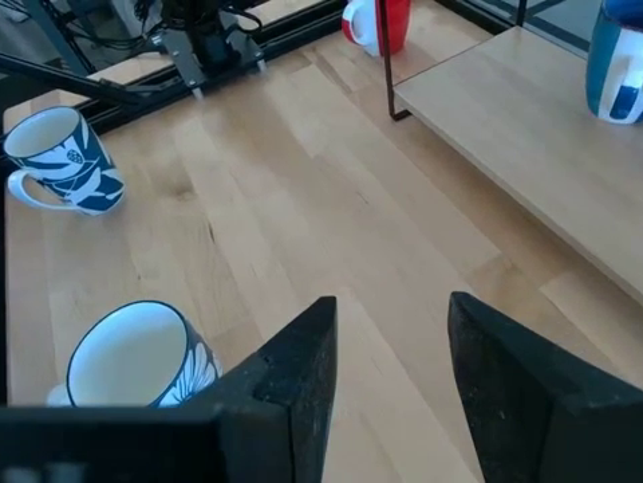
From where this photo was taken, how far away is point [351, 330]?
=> 15.4 inches
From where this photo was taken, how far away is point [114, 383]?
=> 11.8 inches
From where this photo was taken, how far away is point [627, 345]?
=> 13.0 inches
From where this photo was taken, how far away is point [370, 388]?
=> 14.0 inches
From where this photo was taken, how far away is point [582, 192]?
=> 14.6 inches
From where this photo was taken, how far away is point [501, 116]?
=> 17.7 inches
